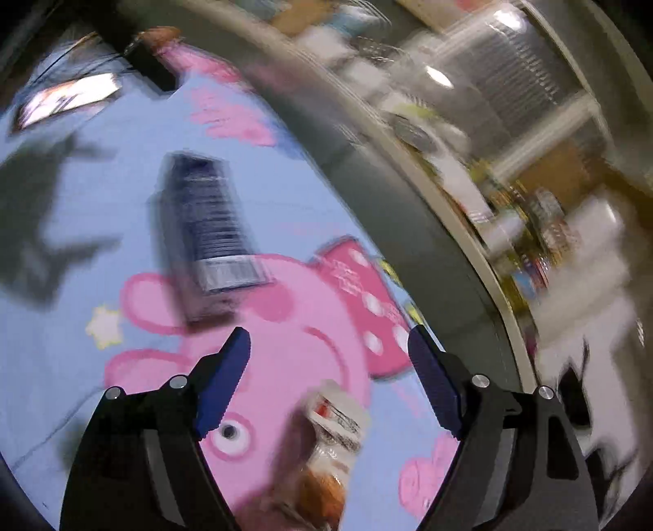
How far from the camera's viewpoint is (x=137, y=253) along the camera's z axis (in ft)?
0.47

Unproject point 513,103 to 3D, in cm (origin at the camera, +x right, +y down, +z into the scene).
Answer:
(108.3, -96.6, 93.1)

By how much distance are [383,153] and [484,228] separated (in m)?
0.59

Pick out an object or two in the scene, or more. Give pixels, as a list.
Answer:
- carton [207, 229]

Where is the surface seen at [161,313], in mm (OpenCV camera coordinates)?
(-111, 30, 138)

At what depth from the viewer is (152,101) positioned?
8.63 inches

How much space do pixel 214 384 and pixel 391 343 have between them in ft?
0.84

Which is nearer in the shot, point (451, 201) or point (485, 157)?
point (451, 201)

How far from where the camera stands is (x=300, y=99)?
22.73 inches

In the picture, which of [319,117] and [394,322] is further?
[319,117]

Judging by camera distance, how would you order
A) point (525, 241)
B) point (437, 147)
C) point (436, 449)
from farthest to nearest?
point (525, 241) → point (437, 147) → point (436, 449)

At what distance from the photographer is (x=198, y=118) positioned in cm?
27.1

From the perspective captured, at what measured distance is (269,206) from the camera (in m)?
0.28

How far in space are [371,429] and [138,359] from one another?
0.20 metres

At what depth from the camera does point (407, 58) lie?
0.88 meters

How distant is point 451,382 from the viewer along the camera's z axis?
0.07m

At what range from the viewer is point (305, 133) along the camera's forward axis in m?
0.63

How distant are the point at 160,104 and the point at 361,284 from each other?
371 mm
